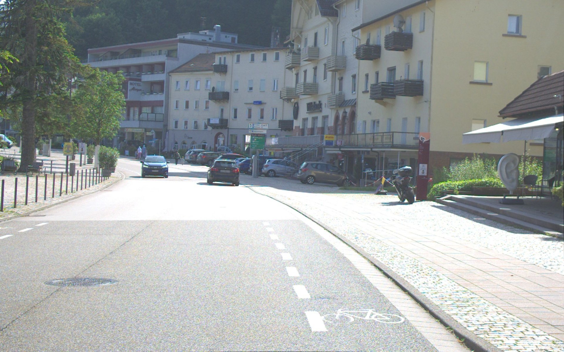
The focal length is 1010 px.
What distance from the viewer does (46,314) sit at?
382 inches

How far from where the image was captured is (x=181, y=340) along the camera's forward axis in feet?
28.0

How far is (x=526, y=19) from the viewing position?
68.9m

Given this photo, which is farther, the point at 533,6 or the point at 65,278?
the point at 533,6

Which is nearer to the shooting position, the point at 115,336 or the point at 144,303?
the point at 115,336

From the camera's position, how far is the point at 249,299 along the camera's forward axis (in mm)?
10915

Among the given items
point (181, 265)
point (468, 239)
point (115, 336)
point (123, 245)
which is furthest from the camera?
point (468, 239)

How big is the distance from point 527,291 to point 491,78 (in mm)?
54703

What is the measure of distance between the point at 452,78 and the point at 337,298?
5462 cm

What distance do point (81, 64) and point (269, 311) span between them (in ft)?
166

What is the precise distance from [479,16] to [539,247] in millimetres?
48259

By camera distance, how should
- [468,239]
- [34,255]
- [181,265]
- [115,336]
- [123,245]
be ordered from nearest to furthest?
[115,336] → [181,265] → [34,255] → [123,245] → [468,239]

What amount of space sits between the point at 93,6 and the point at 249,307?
157ft

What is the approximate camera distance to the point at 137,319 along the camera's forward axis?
31.3 ft

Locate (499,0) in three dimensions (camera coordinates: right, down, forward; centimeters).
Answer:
(1413, -1105, 6490)

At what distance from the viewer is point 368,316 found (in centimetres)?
977

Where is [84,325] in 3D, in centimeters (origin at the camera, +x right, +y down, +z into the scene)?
(-177, 137, 908)

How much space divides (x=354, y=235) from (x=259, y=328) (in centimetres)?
1114

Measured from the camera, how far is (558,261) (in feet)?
51.0

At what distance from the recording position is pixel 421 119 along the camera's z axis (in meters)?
67.6

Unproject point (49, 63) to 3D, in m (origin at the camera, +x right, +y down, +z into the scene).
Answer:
(-13.78, -6.46, 60.11)

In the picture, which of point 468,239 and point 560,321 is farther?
point 468,239

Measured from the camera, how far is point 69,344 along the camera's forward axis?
8.23m
